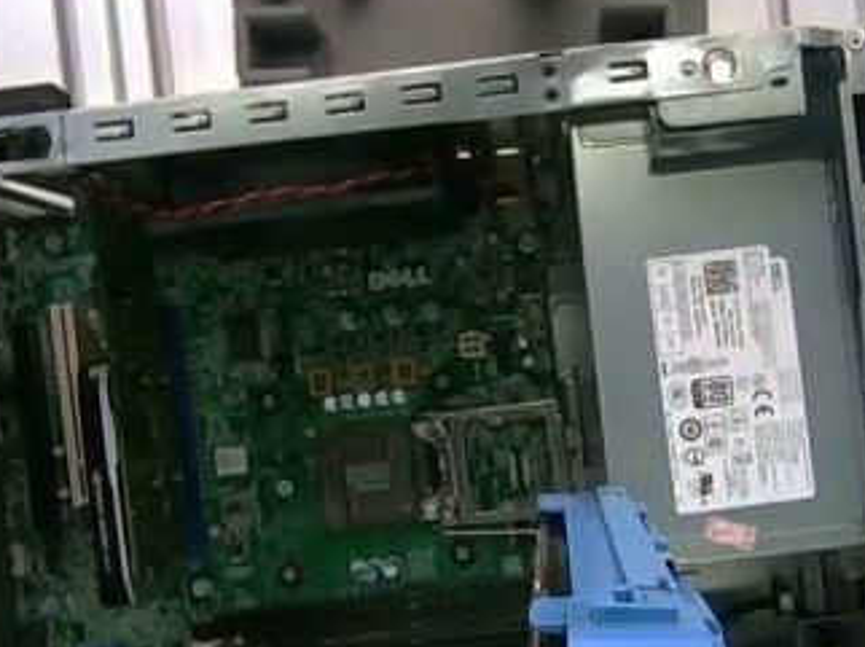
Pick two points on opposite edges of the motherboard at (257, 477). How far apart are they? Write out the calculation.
Real size ~ 24.4 cm
Endpoints: (7, 499), (569, 450)
Size in the image = sqrt((569 - 7)**2 + (499 - 450)**2) = 564 px
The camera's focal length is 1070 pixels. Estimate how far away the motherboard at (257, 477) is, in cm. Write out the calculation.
Distance from the camera = focal length * real size / size in the image = 1070 * 24.4 / 564 = 46.3 cm
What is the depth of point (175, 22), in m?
0.477
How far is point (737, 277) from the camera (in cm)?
32.2
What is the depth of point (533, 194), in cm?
43.6
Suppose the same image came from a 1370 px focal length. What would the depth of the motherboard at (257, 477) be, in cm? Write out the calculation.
Distance from the camera = focal length * real size / size in the image = 1370 * 24.4 / 564 = 59.3 cm
